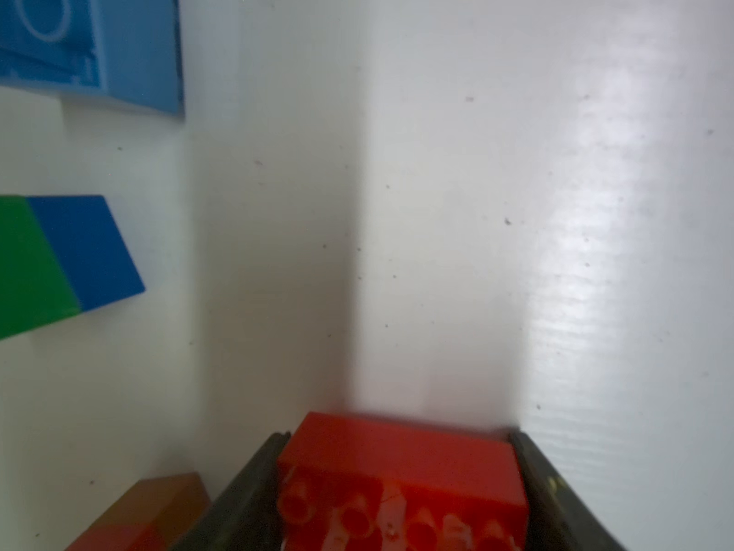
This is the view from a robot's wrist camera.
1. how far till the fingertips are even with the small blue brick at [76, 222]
That'd be 21 mm.
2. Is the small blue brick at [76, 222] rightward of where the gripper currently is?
No.
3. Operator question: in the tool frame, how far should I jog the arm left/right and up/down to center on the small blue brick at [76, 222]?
It's 91 mm to the left and 61 mm up in the gripper's frame.
